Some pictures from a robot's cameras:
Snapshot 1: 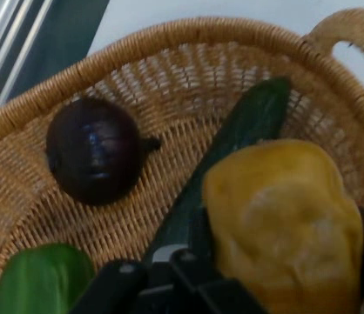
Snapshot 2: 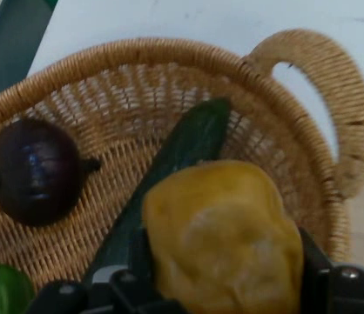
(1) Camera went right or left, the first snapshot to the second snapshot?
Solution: right
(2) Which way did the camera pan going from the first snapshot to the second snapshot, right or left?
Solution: right
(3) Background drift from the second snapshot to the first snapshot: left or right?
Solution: right
